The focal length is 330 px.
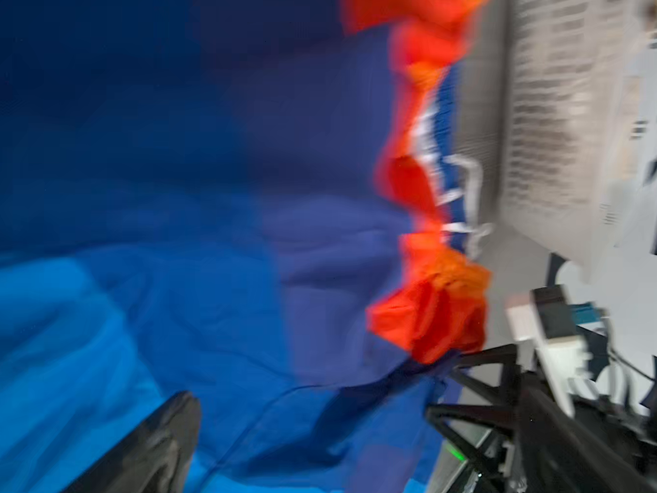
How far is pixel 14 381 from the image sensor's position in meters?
0.13

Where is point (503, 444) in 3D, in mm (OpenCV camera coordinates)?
(134, 141, 250)

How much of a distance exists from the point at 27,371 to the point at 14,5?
0.12 meters

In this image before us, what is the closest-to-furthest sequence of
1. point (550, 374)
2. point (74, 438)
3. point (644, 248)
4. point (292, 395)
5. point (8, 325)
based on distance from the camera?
point (8, 325) → point (74, 438) → point (292, 395) → point (550, 374) → point (644, 248)

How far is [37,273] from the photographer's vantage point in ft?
0.42

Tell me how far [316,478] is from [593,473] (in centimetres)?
21.8

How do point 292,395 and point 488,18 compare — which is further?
point 488,18

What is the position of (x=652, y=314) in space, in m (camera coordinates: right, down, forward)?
(0.548, 0.108, 0.523)

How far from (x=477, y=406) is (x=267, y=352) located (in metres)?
0.17

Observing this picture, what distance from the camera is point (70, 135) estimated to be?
0.405 ft

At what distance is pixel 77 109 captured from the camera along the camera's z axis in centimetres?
12.2

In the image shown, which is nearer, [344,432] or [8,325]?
[8,325]

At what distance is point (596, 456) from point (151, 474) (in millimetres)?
99

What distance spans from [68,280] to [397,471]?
0.30 meters

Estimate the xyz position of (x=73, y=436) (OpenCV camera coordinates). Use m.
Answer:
(-0.107, 0.074, 0.151)

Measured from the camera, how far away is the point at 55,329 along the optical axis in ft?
0.45

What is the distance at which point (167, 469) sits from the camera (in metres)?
0.09

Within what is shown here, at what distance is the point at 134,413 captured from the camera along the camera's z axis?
0.17 metres

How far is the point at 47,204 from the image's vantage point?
0.412ft

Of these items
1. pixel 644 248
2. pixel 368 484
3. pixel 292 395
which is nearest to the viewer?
pixel 292 395

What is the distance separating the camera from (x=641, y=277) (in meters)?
0.52

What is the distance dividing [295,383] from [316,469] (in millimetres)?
67

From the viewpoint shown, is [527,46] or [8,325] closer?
[8,325]
